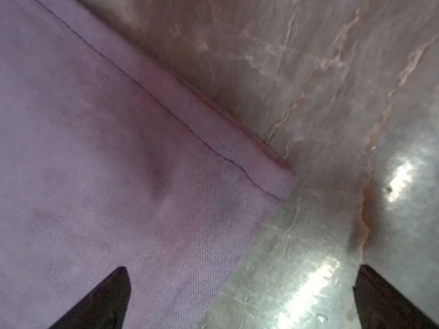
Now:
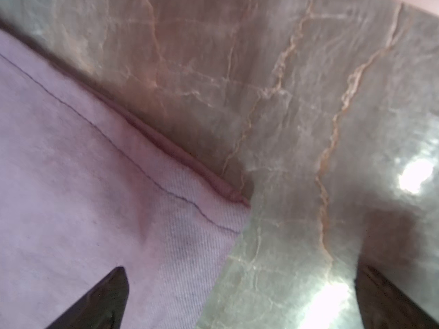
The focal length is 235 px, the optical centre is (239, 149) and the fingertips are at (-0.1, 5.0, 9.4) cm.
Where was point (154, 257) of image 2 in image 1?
[194, 218]
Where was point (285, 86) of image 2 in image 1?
[343, 59]
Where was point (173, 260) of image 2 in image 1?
[213, 222]
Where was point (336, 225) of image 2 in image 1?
[377, 199]
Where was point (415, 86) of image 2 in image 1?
out of view
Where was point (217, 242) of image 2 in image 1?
[255, 209]
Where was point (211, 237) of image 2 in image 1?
[251, 203]
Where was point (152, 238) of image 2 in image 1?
[194, 199]
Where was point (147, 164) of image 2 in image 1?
[197, 124]
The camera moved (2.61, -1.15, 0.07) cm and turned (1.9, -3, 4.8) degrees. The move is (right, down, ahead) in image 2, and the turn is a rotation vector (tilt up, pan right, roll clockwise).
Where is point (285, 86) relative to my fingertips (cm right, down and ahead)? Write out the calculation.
In image 1: (343, 59)
Lens distortion: small
Corrected for the turn = (343, 59) rotated by (-1.9, 3, -4.8) degrees = (349, 57)
Disparity in x = 349 - 285 = 64 px
Pixels from centre = 349 - 239 = 110 px
Depth = (focal length * move right - pixels from centre * move ahead) / disparity = (235 * 2.61 - 110 * 0.07) / 64 = (613.35 - 7.7) / 64 = 605.65 / 64 = 9.5 cm
Right of the camera = (x - centre x) * depth / focal length = (285 - 239) * 9.5 / 235 = 1.9 cm
Down from the camera = (y - centre y) * depth / focal length = (86 - 149) * 9.5 / 235 = -2.5 cm
From the fingertips = (right, down, depth) - fingertips = (1.9, -2.5, 9.5) - (-0.1, 5.0, 9.4) = (2.0, -7.5, 0.1) cm
If I closed now, would that point be between the fingertips? no
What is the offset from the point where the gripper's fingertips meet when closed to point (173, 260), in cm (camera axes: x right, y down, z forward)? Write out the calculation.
In image 1: (213, 222)
Lens distortion: small
Corrected for the turn = (213, 222) rotated by (-1.9, 3, -4.8) degrees = (232, 232)
Disparity in x = 232 - 173 = 59 px
Pixels from centre = 232 - 239 = -7 px
Depth = (focal length * move right - pixels from centre * move ahead) / disparity = (235 * 2.61 - (-7) * 0.07) / 59 = (613.35 - (-0.49)) / 59 = 613.84 / 59 = 10.4 cm
Right of the camera: about -2.9 cm
Down from the camera: about 4.6 cm
From the fingertips = (right, down, depth) - fingertips = (-2.9, 4.6, 10.4) - (-0.1, 5.0, 9.4) = (-2.8, -0.4, 1.0) cm
If I closed now, would that point be between the fingertips? maybe
